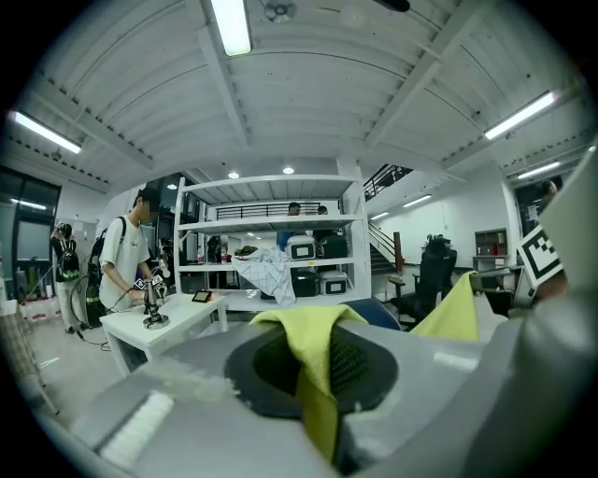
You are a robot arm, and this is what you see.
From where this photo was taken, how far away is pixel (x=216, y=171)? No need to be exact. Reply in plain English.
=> That's 5.5 meters.
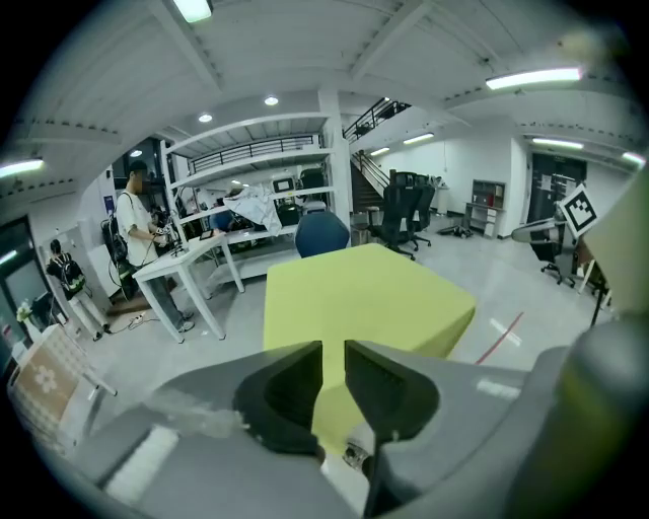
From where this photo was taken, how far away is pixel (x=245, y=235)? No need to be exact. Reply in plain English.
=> That's 1.6 meters.
